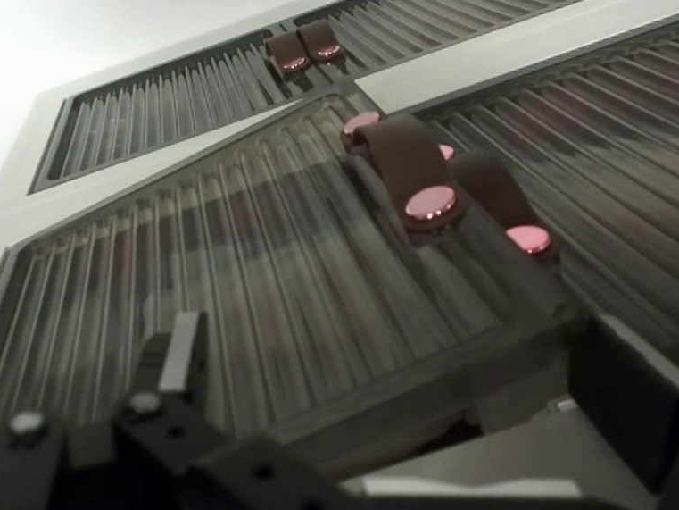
**Depth check: which is nearer the camera, the spot at (x=666, y=50) or the spot at (x=591, y=346)? Format: JSON**
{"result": "spot at (x=591, y=346)"}

**Tell me the distance from the viewpoint to the spot at (x=641, y=424). Report lengths in m. Format: JSON**
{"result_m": 0.139}

**What depth would a depth sensor at the camera report for the spot at (x=5, y=501)? Report lengths in m. Format: JSON**
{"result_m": 0.085}

**How much distance separates the camera from the spot at (x=477, y=108)? Report lengths in m. Format: JSON**
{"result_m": 0.344}

**Tell me if the spot at (x=123, y=55) is nearer to the camera than 0.24 metres. Format: JSON**
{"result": false}

**I want to know how far the spot at (x=155, y=50) is from the camera. Report lengths in m. Format: JSON**
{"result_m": 0.600}

